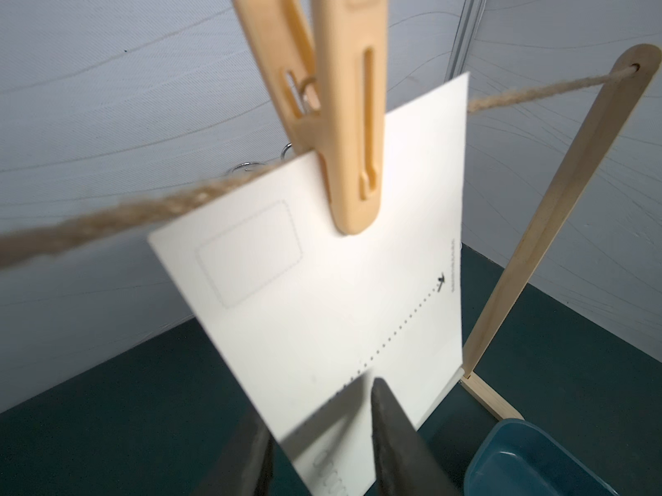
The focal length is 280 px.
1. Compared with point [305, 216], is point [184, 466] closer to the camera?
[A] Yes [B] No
B
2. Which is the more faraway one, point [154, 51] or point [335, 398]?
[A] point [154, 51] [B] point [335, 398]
A
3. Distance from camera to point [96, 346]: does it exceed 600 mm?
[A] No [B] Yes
A
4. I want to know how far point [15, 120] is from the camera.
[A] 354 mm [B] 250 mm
B
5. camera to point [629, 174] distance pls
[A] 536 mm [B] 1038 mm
A
